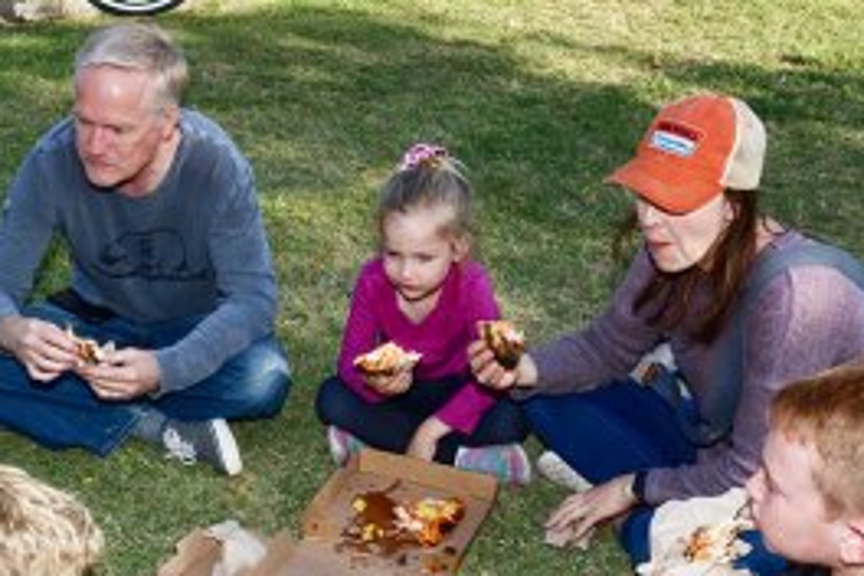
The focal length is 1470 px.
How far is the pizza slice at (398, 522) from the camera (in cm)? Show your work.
Endpoints: (351, 516), (460, 522)
Physical span: about 35.8 cm
Span in the image = sqrt((460 - 351)^2 + (522 - 516)^2) = 109 px
Distance = focal length * physical span / span in the image = 1470 * 35.8 / 109 = 482.8 cm
